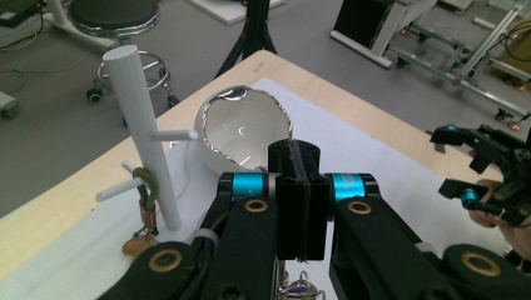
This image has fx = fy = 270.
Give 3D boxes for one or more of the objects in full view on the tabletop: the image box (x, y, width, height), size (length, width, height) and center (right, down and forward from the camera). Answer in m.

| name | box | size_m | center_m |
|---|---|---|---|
| white peg stand | [103, 45, 79, 185] | [0.022, 0.014, 0.259] | [-0.099, 0.028, 0.252] |

